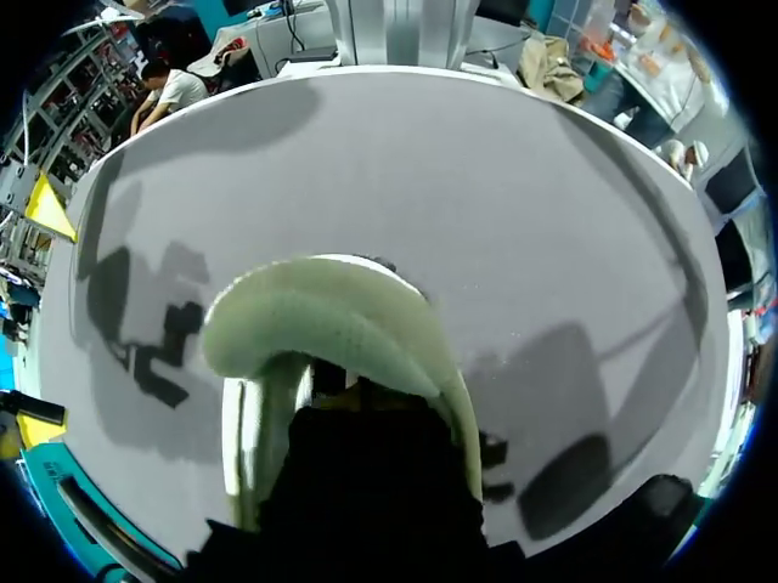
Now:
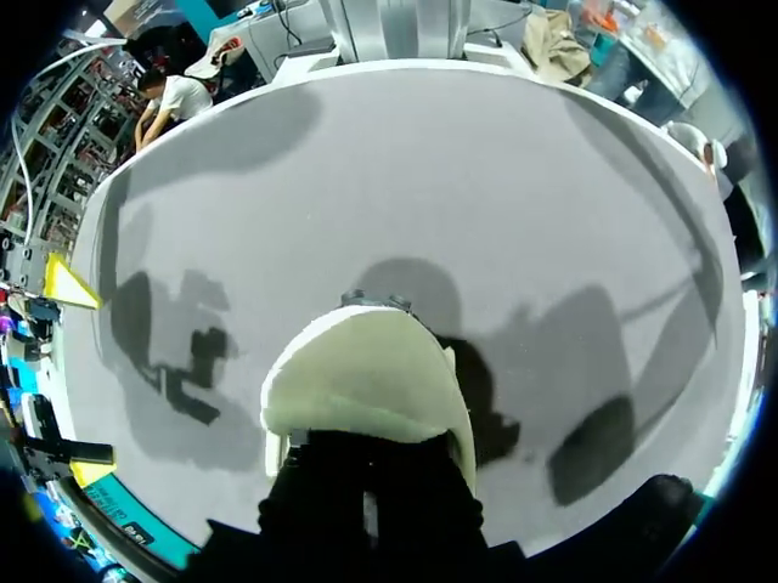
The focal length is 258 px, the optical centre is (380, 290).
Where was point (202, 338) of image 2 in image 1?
[177, 312]
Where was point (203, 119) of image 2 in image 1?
[205, 104]
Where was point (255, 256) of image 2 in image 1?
[241, 232]
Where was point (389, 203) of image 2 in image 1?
[380, 189]
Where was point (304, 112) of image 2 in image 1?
[304, 104]
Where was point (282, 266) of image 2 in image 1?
[268, 242]
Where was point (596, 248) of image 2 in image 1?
[580, 245]
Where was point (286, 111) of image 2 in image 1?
[286, 101]
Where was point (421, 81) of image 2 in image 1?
[418, 86]
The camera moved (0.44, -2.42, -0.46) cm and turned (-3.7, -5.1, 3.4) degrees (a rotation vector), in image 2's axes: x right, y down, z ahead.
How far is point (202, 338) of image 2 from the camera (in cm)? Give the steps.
Same point in image 1: (177, 312)
Lens distortion: too large to triangulate
Estimated depth ≈ 18.1 cm
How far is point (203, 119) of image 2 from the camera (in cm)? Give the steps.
Same point in image 1: (205, 104)
Lens distortion: too large to triangulate
Estimated depth ≈ 25.2 cm
